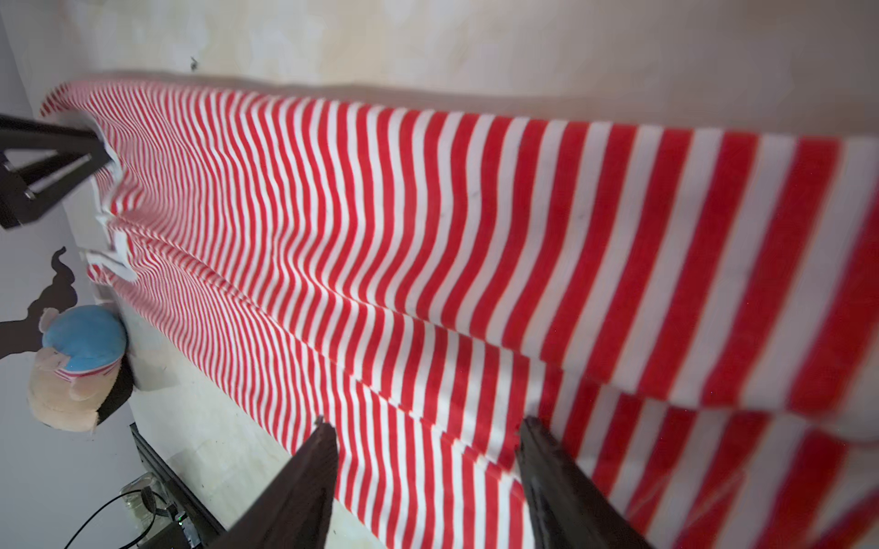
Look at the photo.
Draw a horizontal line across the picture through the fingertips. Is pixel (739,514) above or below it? below
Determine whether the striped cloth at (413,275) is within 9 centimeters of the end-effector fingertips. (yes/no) yes
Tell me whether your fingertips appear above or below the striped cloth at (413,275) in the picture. below
